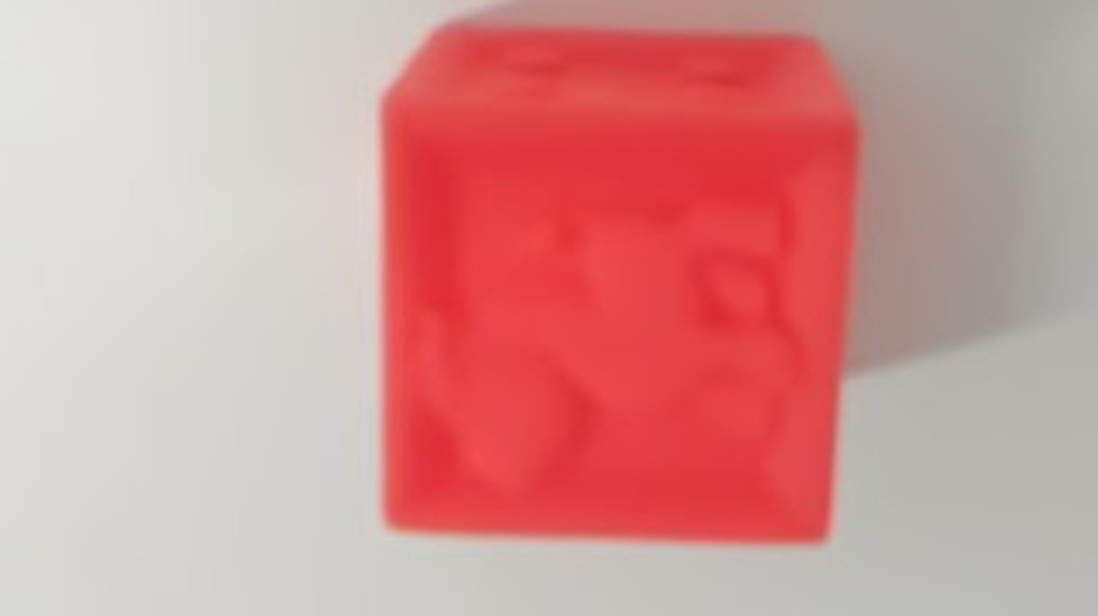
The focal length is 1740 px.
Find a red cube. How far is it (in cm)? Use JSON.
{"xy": [621, 204], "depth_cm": 19.7}
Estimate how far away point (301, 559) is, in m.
0.262
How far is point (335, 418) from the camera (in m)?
0.255
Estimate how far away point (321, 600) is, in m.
0.264
